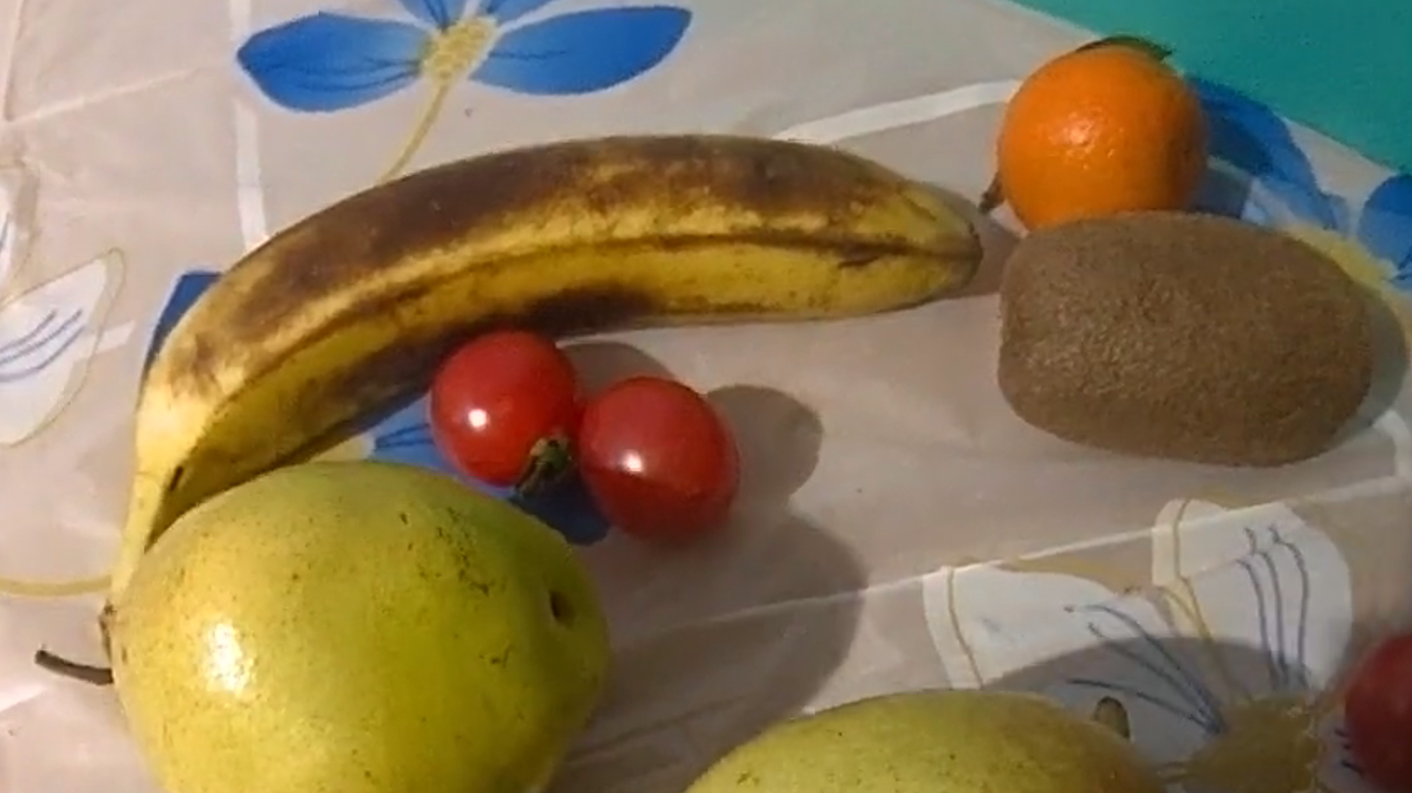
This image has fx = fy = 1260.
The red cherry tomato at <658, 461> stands 2.0 centimeters high.
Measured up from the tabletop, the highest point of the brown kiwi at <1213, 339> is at 3.5 centimeters.
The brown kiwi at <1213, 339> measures 4.3 centimeters across.
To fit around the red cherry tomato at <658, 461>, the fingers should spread 2.5 centimeters.
